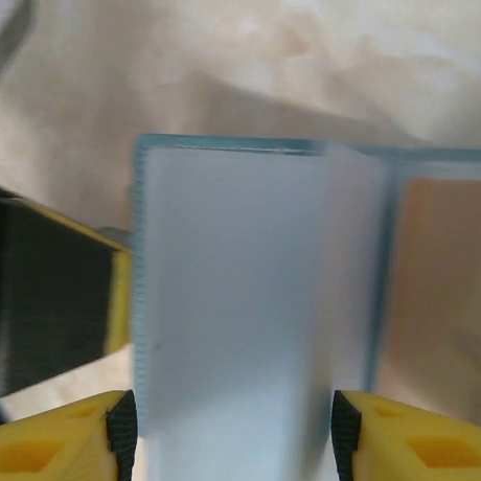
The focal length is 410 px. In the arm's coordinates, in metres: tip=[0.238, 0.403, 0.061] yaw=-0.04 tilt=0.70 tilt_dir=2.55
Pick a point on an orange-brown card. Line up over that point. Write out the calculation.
Orange-brown card: pixel (473, 314)
Where the gripper would land: (261, 392)
Offset right in the picture ≈ 0.041 m
Offset up in the picture ≈ 0.018 m
Picture right, in the arm's axes = (cos(yaw), sin(yaw)) = (cos(-0.04), sin(-0.04)) = (0.999, -0.040)
Picture up, in the arm's axes = (-sin(yaw), cos(yaw)) = (0.040, 0.999)
Move = offset right × picture right + offset up × picture up = 0.041 × (0.999, -0.040) + 0.018 × (0.040, 0.999) = (0.042, 0.016) m
Target = tip + move = (0.238, 0.403) + (0.042, 0.016) = (0.280, 0.419) m
Length of the move = √(0.042² + 0.016²) = 0.045 m
Lined up before the move (within 0.02 m)? 0.045 ≥ 0.02, so no
